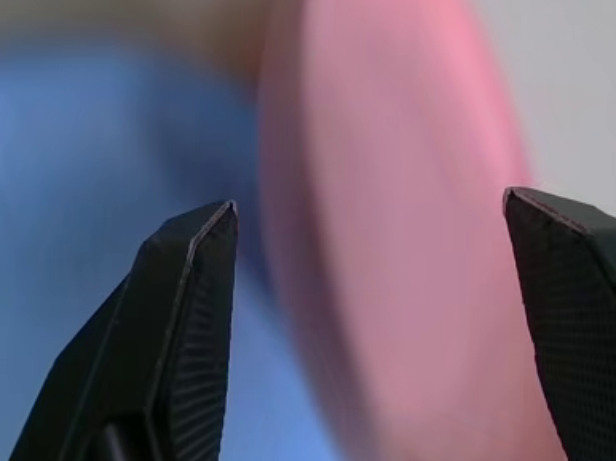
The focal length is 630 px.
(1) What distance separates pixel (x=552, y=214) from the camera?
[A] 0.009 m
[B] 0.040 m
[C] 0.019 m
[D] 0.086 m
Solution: [D] 0.086 m
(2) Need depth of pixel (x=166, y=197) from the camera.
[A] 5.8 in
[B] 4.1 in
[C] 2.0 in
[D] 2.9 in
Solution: [A] 5.8 in
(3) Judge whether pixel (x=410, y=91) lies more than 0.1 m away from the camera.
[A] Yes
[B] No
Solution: [A] Yes
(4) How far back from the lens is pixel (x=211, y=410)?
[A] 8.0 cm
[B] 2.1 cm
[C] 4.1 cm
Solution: [A] 8.0 cm
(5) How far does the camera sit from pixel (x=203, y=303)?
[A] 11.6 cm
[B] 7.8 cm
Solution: [B] 7.8 cm
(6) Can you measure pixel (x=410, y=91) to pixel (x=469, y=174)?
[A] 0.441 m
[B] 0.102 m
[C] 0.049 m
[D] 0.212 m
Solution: [C] 0.049 m
